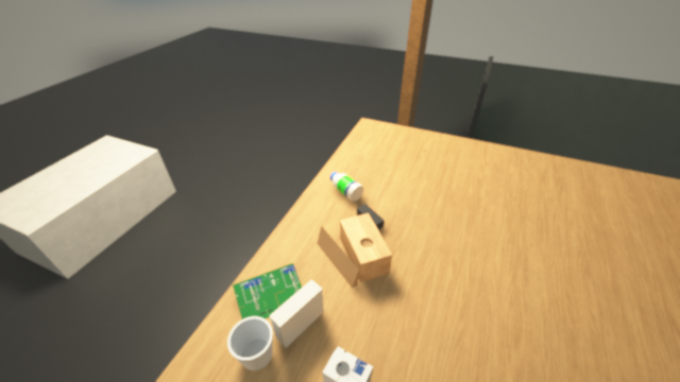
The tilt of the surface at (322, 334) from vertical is 90°.
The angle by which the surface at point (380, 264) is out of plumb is 0°.
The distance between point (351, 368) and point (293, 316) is 13.5 centimetres.
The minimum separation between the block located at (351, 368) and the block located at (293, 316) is 8.9 centimetres.
